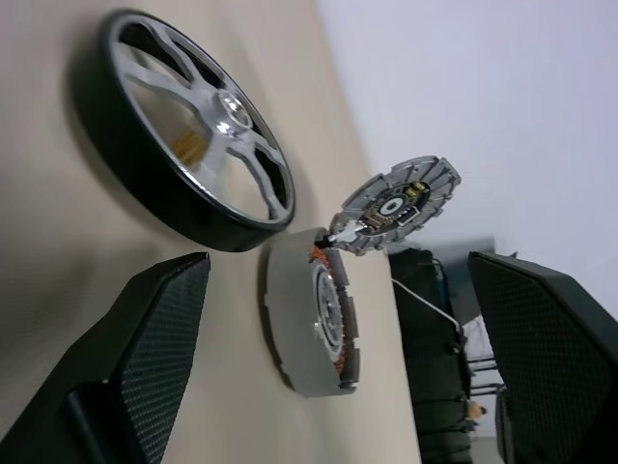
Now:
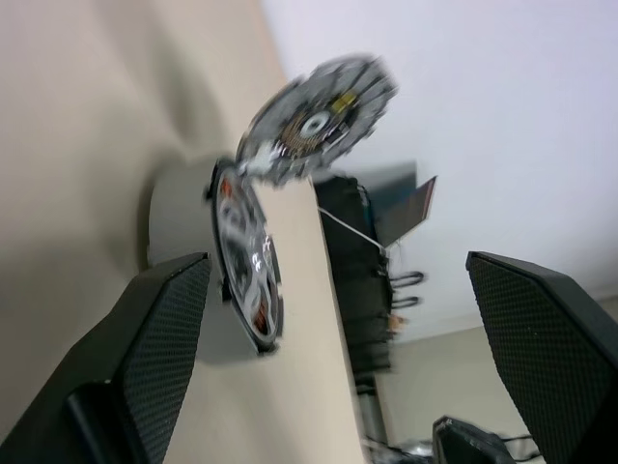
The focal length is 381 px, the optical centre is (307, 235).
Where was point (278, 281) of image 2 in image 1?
[356, 336]
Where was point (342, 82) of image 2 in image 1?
[416, 174]
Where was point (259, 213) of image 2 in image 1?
[343, 276]
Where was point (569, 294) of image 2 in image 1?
on the gripper
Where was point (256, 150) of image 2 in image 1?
[344, 226]
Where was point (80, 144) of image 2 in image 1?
hidden
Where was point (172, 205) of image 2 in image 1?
[284, 265]
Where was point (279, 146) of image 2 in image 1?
[362, 223]
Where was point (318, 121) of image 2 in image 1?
[395, 203]
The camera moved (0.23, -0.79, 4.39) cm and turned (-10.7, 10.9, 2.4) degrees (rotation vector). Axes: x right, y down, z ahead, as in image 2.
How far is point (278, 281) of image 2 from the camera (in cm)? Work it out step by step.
Same point in image 1: (356, 336)
Lens distortion: small
With the camera's turn undone = (356, 336) rotated by (10.7, -10.9, -2.4) degrees = (285, 261)
Disparity in y = 261 − 281 = -20 px
Pixels from centre = 261 − 235 = 26 px
Depth = (focal length × move down − pixels from centre × move ahead) ÷ disparity = (381 × (-0.79) − 26 × 4.39) ÷ (-20) = (-300.99 − 114.14) ÷ (-20) = -415.13 ÷ (-20) = 20.8 cm
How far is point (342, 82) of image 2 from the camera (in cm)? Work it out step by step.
Same point in image 1: (416, 174)
Lens distortion: small
With the camera's turn undone = (416, 174) rotated by (10.7, -10.9, -2.4) degrees = (340, 98)
Disparity in y = 98 − 82 = 16 px
Pixels from centre = 98 − 235 = -137 px
Depth = (focal length × move down − pixels from centre × move ahead) ÷ disparity = (381 × (-0.79) − (-137) × 4.39) ÷ 16 = (-300.99 − (-601.43)) ÷ 16 = 300.44 ÷ 16 = 18.8 cm
